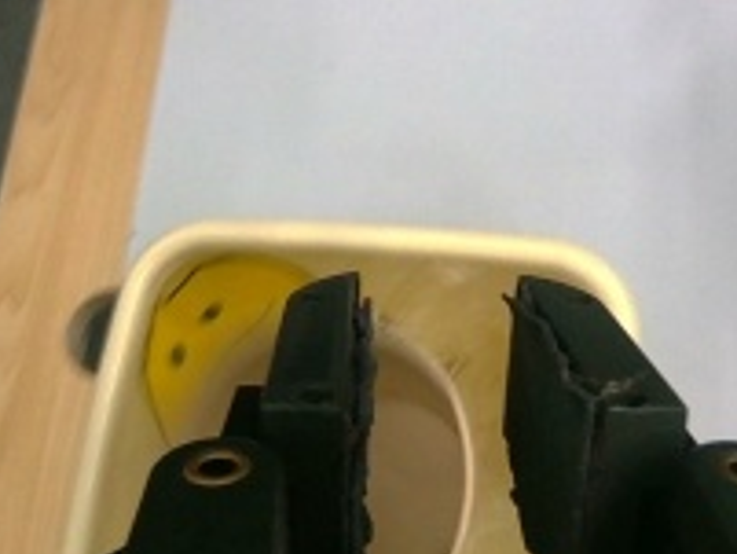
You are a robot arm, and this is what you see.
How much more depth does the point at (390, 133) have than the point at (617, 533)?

Around 0.346 m.

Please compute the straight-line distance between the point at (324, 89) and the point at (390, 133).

Around 0.047 m.

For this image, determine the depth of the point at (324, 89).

Around 0.441 m.

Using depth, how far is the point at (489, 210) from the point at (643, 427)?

Around 0.332 m.

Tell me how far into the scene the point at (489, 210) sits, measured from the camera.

Around 0.403 m.

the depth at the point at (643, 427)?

Around 0.076 m.

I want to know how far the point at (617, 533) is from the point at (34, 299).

Around 0.427 m.

